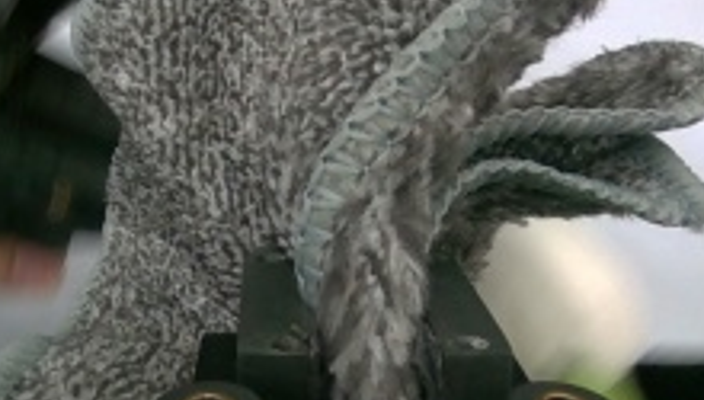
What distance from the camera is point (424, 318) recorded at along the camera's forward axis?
0.277 ft

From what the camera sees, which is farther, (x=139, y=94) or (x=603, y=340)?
(x=603, y=340)

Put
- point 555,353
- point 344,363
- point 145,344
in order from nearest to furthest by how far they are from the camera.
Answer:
1. point 344,363
2. point 145,344
3. point 555,353

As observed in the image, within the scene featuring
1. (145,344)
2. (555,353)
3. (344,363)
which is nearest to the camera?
(344,363)

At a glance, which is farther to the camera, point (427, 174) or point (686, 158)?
point (686, 158)

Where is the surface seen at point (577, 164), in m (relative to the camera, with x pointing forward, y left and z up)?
(0.115, -0.035, 0.005)

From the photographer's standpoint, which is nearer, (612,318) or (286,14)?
(286,14)

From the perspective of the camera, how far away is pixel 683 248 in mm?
286

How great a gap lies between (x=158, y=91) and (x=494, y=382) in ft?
0.241

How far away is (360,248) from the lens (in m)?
0.084

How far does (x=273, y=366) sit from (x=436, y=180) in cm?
3.2

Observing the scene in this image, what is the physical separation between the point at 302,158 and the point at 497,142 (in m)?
0.032

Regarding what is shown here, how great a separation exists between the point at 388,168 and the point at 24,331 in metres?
0.290

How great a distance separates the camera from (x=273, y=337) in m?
0.078

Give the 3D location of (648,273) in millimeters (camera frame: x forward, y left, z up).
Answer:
(283, -115, -30)

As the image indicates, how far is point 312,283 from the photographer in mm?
85

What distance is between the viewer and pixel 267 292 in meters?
0.088

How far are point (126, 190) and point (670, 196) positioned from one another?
91 mm

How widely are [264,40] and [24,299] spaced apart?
0.275 metres

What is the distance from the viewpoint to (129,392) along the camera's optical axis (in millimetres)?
96

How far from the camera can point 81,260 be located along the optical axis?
13.18 inches

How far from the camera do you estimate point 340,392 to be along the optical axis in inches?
3.04

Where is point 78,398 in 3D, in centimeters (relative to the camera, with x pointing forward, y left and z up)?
(9.3, 3.9, -2.8)
